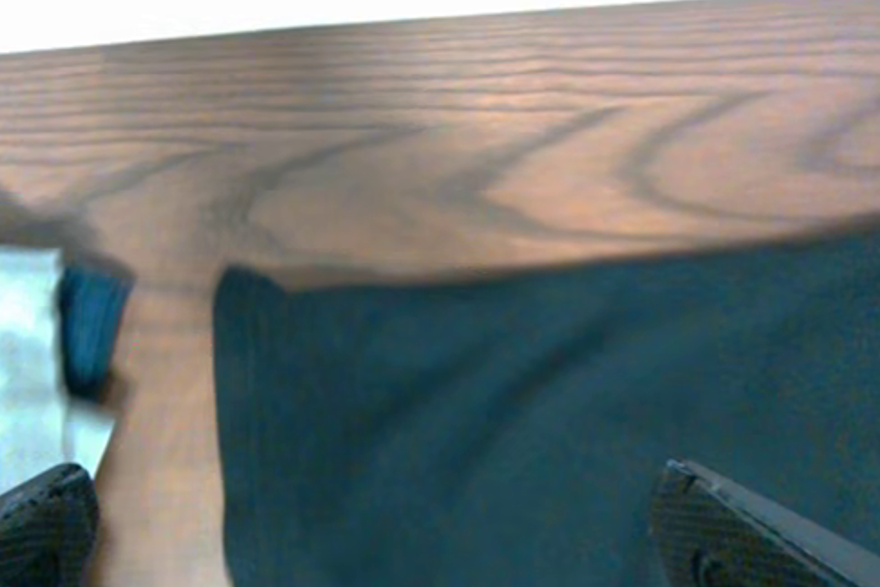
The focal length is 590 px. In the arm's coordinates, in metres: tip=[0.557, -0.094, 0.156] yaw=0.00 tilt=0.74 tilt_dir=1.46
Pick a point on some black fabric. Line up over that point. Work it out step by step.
Black fabric: at (457, 419)
Where the gripper would land: (332, 469)
Error right in the picture ~ 0.055 m
Error up in the picture ~ 0.022 m
Picture right, in the arm's axes = (cos(yaw), sin(yaw)) = (cos(0.00), sin(0.00)) = (1.000, 0.000)
Picture up, in the arm's axes = (-sin(yaw), cos(yaw)) = (0.000, 1.000)
Move = error right * picture right + error up * picture up = 0.055 * (1.000, 0.000) + 0.022 * (0.000, 1.000) = (0.055, 0.022) m
Target = tip + move = (0.557, -0.094) + (0.055, 0.022) = (0.612, -0.072) m
Distance to move = sqrt(0.055**2 + 0.022**2) = 0.059 m
Lined up to begin with (within 0.02 m)? 0.059 >= 0.02, so no
